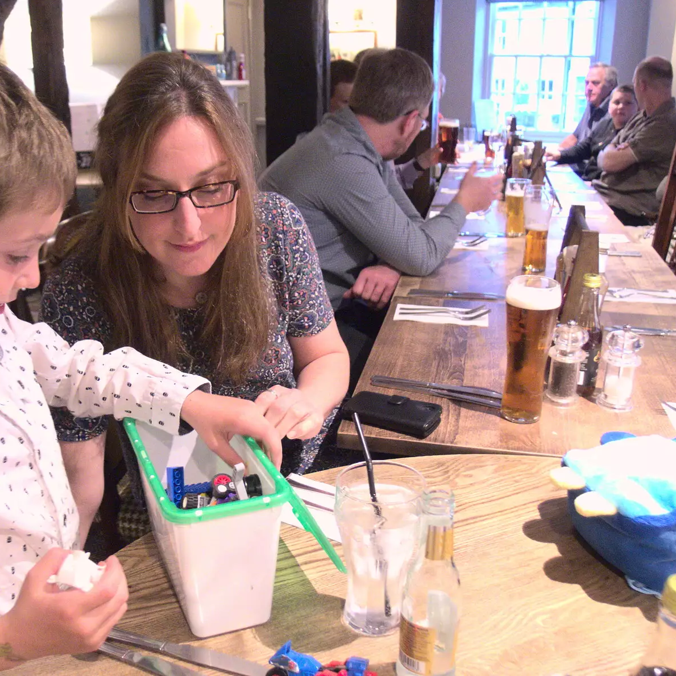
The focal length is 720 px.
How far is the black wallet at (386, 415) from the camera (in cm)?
137.0
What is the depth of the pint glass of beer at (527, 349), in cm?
132.5
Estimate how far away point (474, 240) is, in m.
3.012
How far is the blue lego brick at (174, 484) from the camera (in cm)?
97.4
